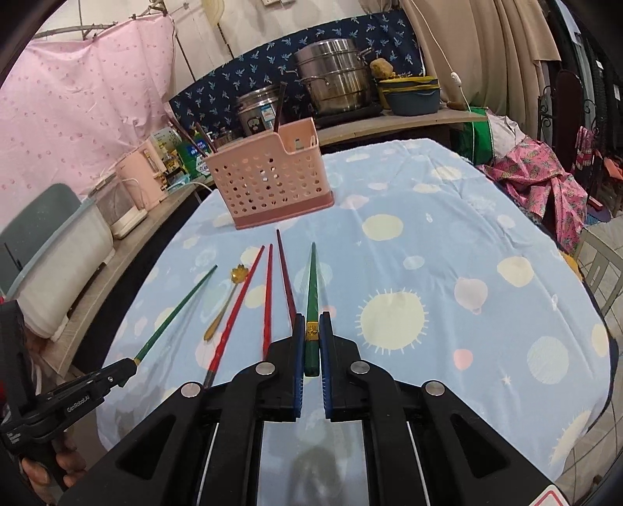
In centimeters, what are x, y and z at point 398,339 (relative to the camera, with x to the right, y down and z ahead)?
(7.3, 6.7, 19.0)

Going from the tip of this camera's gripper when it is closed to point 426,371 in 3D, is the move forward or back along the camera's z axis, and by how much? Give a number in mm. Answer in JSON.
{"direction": "forward", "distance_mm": 31}

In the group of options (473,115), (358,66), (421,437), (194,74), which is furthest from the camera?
(194,74)

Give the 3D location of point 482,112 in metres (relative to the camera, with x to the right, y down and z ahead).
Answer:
(0.719, -0.636, 0.687)

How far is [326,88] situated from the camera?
2.469ft

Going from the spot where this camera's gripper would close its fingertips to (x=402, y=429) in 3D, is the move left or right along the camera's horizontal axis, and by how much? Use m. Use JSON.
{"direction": "right", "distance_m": 0.022}

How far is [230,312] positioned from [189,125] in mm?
1446

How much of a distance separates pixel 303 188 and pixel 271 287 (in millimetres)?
176

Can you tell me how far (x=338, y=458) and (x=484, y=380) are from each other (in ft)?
0.409

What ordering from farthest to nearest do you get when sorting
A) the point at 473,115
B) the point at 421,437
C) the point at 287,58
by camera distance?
the point at 287,58 > the point at 473,115 > the point at 421,437

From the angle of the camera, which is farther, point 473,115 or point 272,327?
point 473,115

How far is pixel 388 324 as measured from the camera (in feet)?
0.668

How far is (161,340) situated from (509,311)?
1.340 feet

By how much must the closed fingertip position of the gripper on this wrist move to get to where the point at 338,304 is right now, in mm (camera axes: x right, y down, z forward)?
(25, 6, 109)

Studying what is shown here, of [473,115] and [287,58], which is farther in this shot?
[287,58]

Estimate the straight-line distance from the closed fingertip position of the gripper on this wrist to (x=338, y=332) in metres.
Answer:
0.092

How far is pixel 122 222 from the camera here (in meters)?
0.622

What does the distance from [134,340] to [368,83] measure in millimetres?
1118

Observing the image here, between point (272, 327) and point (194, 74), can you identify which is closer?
point (272, 327)

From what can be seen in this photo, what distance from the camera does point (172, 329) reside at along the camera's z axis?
0.926 feet

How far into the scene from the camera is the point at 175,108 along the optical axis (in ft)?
3.566

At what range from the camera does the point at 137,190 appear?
684mm

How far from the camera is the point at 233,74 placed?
3.176 feet

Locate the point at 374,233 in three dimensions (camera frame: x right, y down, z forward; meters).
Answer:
(0.079, -0.036, 0.301)

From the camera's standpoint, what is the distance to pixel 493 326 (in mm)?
162

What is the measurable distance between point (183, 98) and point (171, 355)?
4.866ft

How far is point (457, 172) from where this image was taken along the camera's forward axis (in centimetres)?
36.4
